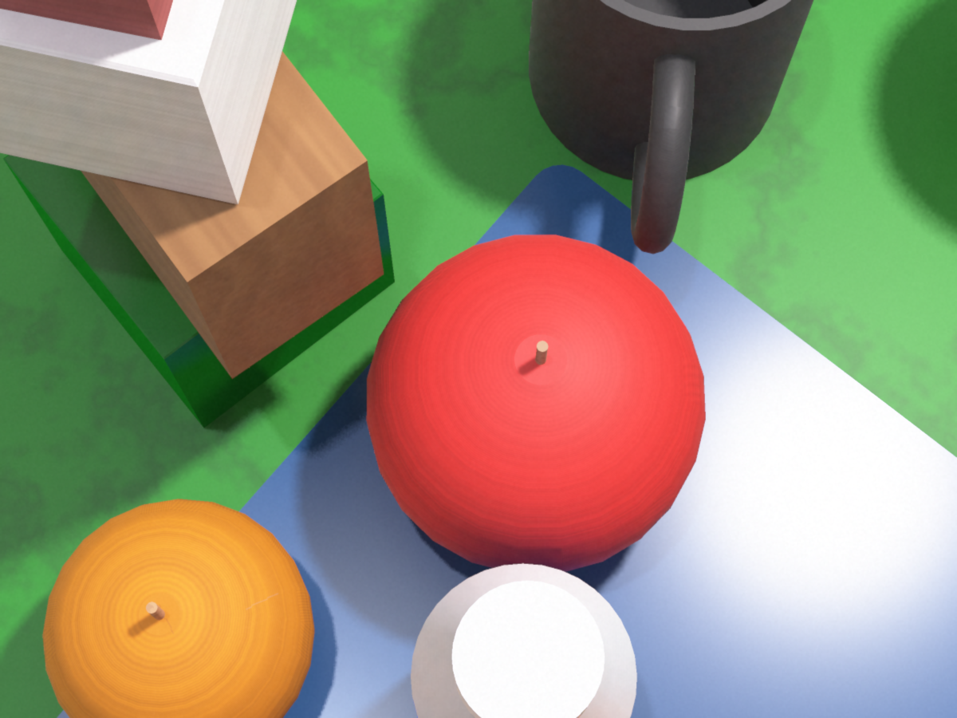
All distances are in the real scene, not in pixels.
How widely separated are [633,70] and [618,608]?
0.137 m

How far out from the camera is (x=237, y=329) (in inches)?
15.34

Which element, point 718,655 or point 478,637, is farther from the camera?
point 718,655

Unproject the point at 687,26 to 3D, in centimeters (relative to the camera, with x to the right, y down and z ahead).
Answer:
(4.8, -7.6, 41.1)

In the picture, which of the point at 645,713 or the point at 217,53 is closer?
the point at 217,53

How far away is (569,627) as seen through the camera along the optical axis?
0.356 metres

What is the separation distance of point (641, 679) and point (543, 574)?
8.5 centimetres

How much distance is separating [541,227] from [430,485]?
0.352 ft

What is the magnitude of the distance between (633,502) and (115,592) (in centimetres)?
12.0

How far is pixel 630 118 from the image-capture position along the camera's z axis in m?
0.461

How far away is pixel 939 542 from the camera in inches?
18.48

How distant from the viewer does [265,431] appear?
18.81 inches

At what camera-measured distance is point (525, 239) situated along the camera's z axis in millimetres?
430

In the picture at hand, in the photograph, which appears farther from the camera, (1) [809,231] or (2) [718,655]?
(1) [809,231]

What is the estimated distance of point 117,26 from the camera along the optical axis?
0.302 meters

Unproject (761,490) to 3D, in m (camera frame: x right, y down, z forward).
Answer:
(0.074, 0.034, 0.473)

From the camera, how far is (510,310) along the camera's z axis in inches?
16.10
